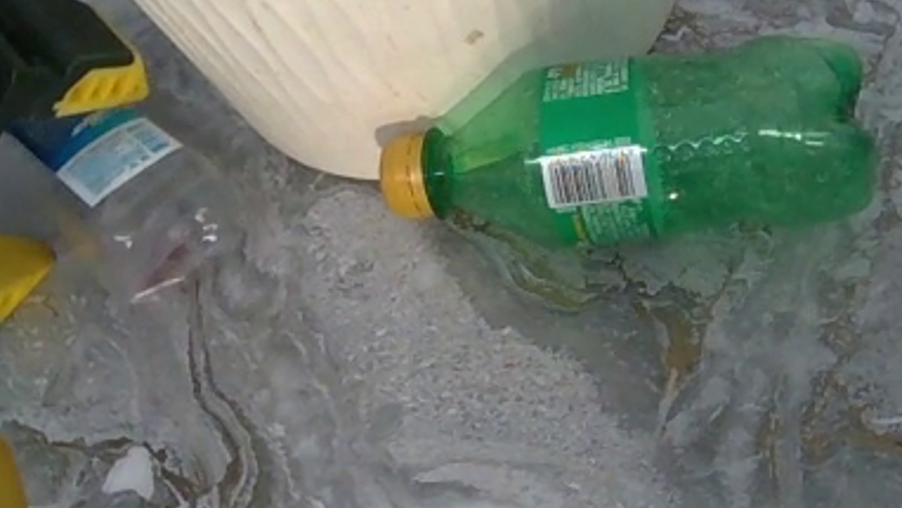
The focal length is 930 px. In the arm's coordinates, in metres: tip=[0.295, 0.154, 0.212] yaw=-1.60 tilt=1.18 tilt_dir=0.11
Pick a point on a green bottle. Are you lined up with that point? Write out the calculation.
Green bottle: at (655, 140)
Spot straight below the gripper: below the picture
Error right in the picture ≈ 0.015 m
Error up in the picture ≈ 0.144 m
Picture right, in the arm's axes = (cos(yaw), sin(yaw)) = (cos(-1.60), sin(-1.60)) = (-0.029, -1.000)
Picture up, in the arm's axes = (-sin(yaw), cos(yaw)) = (1.000, -0.029)
Move = error right × picture right + error up × picture up = 0.015 × (-0.029, -1.000) + 0.144 × (1.000, -0.029) = (0.144, -0.019) m
New position = tip + move = (0.295, 0.154) + (0.144, -0.019) = (0.439, 0.135) m
Length of the move = √(0.144² + (-0.019)²) = 0.145 m
Lined up (within 0.02 m)? 0.145 ≥ 0.02, so no
